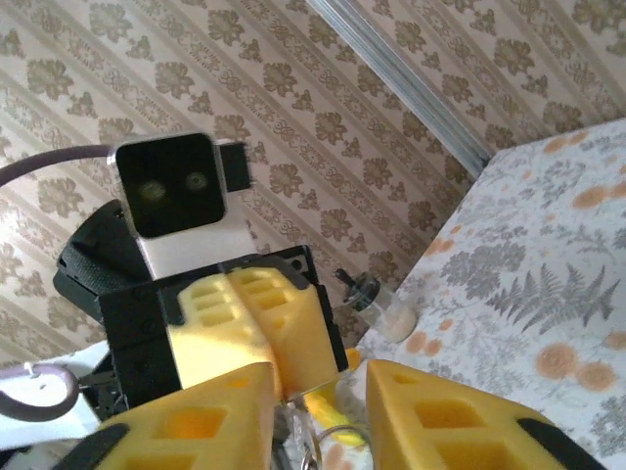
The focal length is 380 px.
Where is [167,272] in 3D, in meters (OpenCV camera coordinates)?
(-0.070, 0.018, 0.179)

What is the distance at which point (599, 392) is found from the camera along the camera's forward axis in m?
0.330

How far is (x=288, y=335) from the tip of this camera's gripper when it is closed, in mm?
21

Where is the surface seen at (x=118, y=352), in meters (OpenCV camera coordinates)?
(-0.082, 0.049, 0.158)

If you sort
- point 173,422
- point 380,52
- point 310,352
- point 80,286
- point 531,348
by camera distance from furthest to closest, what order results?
point 380,52
point 531,348
point 80,286
point 310,352
point 173,422

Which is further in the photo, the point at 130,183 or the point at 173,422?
the point at 130,183

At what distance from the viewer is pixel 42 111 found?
0.641m

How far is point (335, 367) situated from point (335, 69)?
0.752 metres

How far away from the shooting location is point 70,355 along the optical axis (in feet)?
1.006

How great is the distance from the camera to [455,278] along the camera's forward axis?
0.607 metres

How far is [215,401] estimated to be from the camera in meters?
0.071

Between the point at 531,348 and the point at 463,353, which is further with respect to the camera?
the point at 463,353

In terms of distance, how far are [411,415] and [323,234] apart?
708 millimetres

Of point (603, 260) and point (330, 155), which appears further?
point (330, 155)

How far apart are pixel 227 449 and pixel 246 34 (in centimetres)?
79.6

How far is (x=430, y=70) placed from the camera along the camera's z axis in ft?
2.468

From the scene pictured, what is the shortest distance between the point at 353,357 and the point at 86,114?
24.56 inches

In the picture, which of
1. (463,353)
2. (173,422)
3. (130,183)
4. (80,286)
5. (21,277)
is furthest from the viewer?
(21,277)

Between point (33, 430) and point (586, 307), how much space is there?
1.672ft

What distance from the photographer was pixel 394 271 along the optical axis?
0.817 metres

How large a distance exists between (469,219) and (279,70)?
0.461 meters

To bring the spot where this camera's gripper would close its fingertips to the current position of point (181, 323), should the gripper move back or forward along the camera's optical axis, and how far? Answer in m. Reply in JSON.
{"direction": "forward", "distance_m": 0.028}

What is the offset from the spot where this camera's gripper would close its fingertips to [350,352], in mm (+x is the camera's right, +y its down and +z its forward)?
(57, 162, 546)

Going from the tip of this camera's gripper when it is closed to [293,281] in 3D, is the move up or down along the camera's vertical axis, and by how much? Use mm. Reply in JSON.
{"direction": "up", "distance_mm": 18}

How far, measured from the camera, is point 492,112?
0.733 m

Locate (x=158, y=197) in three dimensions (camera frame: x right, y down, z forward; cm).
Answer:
(-6.7, -1.6, 16.3)

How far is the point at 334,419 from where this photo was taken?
20.16 inches
